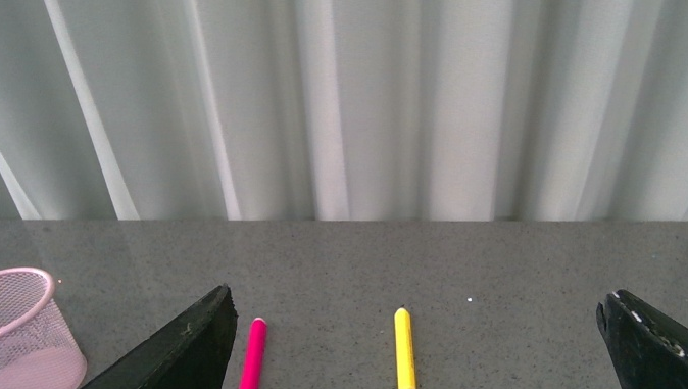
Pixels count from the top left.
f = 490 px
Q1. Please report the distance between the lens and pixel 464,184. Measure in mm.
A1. 662 mm

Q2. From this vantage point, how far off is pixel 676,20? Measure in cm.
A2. 54.3 cm

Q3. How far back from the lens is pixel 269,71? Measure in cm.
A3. 63.2 cm

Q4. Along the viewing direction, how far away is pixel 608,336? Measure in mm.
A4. 95 mm

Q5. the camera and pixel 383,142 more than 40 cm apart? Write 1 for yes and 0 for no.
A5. 1

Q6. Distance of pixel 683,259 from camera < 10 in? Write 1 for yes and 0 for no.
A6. 0

